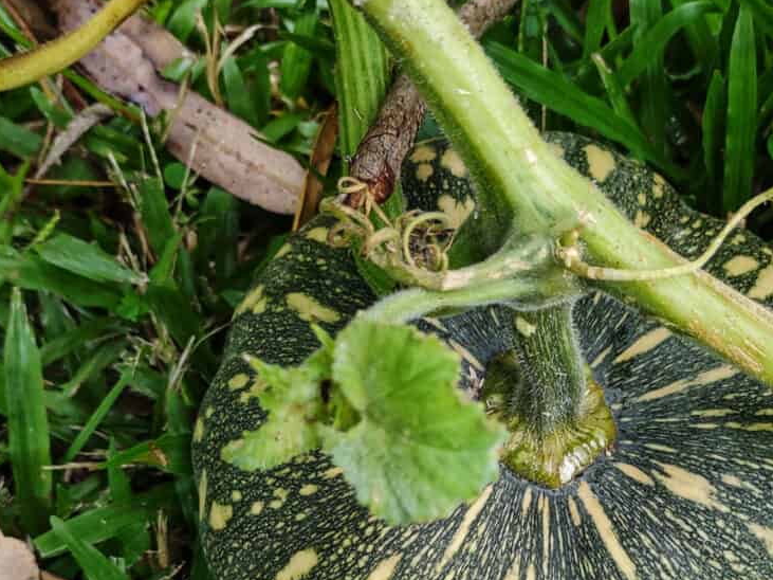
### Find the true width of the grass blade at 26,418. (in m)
0.015m

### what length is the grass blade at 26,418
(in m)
0.095m

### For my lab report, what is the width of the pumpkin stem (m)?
0.039m

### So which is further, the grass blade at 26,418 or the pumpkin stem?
The grass blade

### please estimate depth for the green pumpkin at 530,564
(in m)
0.554m

